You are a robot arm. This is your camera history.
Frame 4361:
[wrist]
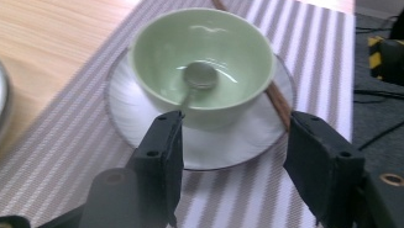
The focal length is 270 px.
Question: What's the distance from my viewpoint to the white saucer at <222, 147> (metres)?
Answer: Depth: 0.236 meters.

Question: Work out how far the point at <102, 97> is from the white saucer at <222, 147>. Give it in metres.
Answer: They're about 0.141 meters apart.

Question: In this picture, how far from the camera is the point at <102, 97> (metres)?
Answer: 0.286 meters or so.

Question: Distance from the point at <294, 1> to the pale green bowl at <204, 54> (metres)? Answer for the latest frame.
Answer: Looks like 0.213 meters.

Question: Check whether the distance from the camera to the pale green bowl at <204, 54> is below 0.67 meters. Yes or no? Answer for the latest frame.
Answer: Yes

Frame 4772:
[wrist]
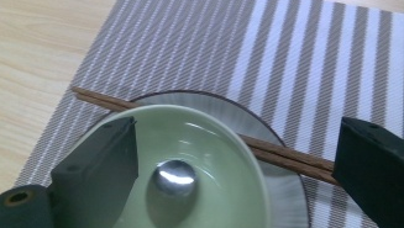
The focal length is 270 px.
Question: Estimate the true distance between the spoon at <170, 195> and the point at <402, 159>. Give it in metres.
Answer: Just about 0.147 meters.

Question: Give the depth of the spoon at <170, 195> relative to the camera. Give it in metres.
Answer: The depth is 0.186 meters.

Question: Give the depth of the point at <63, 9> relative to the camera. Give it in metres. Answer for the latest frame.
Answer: Maybe 0.307 meters.

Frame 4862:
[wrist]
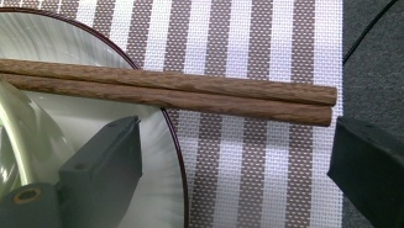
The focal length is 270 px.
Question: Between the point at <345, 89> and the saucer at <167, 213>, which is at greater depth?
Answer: The point at <345, 89>, it's more distant.

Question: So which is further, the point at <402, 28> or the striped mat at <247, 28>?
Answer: Looks like the point at <402, 28>.

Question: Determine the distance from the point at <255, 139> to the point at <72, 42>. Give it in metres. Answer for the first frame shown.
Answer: ~0.252 meters

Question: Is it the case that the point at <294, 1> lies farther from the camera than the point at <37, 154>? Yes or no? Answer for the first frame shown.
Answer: Yes

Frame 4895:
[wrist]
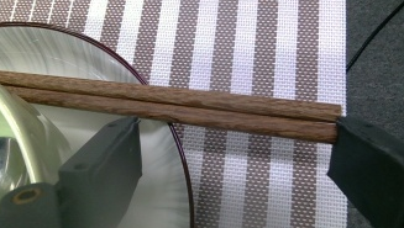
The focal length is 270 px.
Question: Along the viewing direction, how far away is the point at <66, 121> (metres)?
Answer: Depth: 0.138 meters.

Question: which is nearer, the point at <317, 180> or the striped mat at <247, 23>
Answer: It looks like the point at <317, 180> is nearer.

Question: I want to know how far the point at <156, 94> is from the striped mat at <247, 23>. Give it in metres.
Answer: Somewhere around 0.075 meters.

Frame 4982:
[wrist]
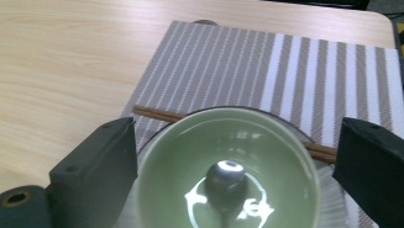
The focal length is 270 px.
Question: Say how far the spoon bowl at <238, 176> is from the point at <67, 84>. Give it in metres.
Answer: Roughly 0.252 meters in a straight line.

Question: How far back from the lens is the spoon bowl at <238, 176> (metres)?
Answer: Approximately 0.225 meters.

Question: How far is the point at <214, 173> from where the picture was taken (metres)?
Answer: 0.227 meters, roughly.

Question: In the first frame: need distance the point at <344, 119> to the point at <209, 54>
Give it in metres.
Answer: I'd say 0.159 meters.

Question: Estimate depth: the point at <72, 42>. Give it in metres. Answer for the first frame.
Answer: That's 0.333 meters.

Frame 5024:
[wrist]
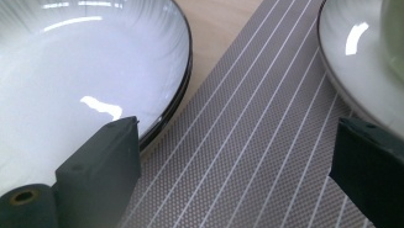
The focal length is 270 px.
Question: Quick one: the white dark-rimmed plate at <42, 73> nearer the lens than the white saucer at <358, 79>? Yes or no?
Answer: No

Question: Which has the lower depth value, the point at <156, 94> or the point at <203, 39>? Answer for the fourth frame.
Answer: The closer one is the point at <156, 94>.

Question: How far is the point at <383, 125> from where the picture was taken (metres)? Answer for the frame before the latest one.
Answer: Somewhere near 0.267 meters.

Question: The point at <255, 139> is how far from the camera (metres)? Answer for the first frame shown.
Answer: Estimated at 0.239 meters.

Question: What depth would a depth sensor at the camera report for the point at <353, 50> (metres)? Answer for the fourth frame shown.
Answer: Its depth is about 0.780 meters.

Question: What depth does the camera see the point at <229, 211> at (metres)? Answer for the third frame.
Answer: It's about 0.130 meters away.

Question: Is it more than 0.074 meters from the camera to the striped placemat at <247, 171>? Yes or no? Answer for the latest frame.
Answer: Yes

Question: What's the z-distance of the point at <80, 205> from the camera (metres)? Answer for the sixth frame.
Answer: 0.066 meters, roughly.

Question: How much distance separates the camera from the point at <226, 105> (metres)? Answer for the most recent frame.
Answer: I'd estimate 0.187 meters.

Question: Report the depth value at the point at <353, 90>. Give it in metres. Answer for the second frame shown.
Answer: 0.232 meters from the camera.

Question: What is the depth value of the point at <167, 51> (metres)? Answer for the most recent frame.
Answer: The depth is 0.186 meters.

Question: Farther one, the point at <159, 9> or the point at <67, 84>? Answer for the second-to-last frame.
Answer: My answer is the point at <159, 9>.

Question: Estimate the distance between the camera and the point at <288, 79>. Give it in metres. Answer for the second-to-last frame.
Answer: Approximately 0.313 meters.

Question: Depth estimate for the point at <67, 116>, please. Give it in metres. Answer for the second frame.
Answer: Depth: 0.254 meters.

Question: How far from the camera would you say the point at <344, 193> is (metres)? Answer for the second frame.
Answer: Depth: 0.201 meters.

